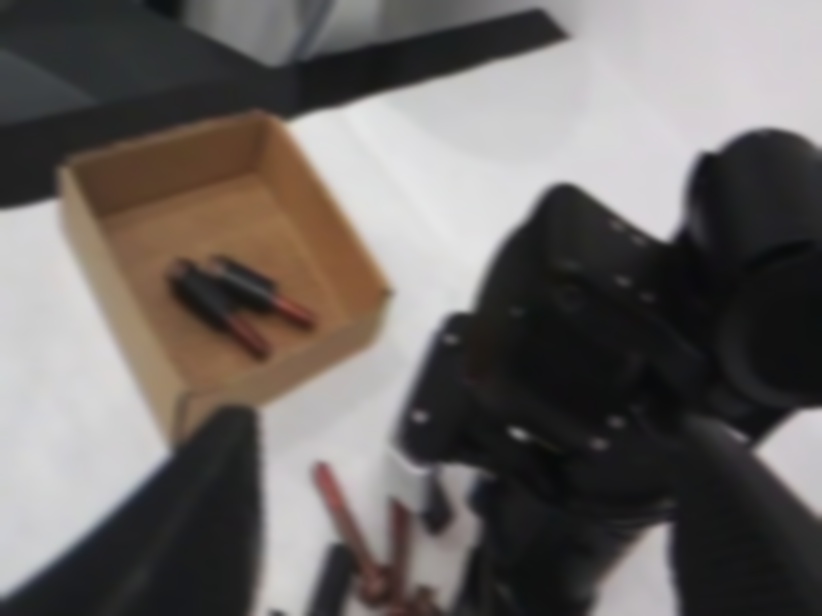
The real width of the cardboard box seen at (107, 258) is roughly 5 inches.
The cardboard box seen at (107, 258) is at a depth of 16 inches.
